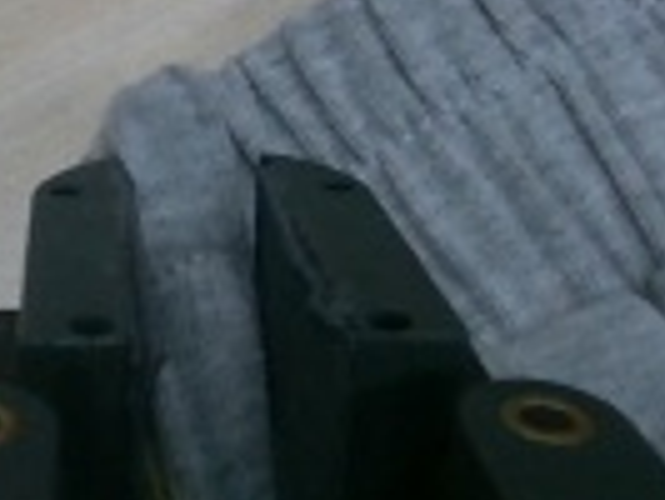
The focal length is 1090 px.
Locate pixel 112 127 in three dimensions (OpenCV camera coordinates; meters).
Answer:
(-0.024, -0.013, 0.114)

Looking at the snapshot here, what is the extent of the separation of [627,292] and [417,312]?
3.7 centimetres

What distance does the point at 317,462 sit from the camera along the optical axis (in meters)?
0.084

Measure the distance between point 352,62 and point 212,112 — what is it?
0.055 ft

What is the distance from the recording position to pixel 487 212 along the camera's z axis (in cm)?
11.0

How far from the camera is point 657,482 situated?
6.9cm

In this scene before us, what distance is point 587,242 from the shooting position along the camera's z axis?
111 millimetres

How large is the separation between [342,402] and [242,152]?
0.133ft

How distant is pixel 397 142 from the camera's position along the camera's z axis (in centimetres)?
11.3

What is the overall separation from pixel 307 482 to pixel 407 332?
1.7cm

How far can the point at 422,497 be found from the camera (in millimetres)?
80

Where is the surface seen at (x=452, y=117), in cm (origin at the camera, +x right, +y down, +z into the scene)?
(1.2, -1.4, 11.5)

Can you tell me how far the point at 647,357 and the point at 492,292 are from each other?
14 mm

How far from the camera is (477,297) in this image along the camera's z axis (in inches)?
4.18

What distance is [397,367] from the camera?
7.6 cm

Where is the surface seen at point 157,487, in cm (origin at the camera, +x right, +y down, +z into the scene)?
(-1.5, 2.0, 9.2)

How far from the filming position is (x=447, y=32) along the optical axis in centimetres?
12.1
